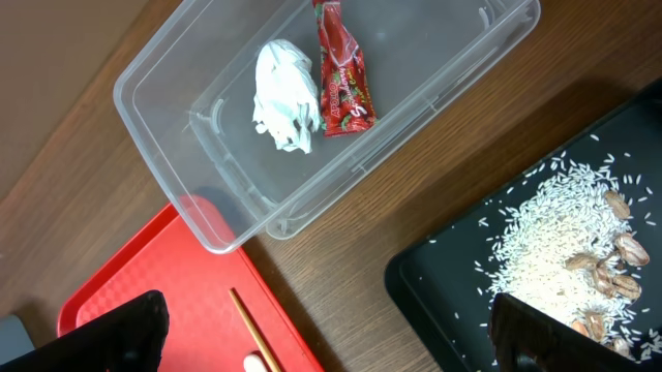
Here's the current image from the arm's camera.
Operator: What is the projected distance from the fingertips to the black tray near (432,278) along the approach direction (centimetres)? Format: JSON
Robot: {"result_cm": 17.1}
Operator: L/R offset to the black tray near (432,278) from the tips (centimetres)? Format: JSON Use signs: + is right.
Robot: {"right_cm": 9.5}
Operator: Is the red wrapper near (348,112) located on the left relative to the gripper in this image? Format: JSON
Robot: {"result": false}
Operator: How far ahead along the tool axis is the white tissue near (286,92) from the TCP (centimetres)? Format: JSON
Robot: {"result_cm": 25.5}
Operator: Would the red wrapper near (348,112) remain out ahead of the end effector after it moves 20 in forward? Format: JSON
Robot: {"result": false}
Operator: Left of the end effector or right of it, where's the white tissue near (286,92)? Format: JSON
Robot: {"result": "left"}
